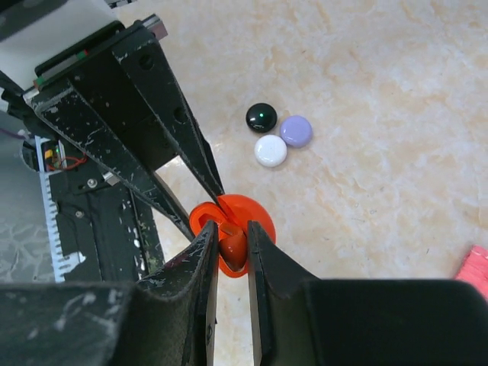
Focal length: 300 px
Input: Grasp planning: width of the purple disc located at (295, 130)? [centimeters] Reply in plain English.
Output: A gripper closing on the purple disc located at (295, 130) needs an opening of about 5.0 centimetres.
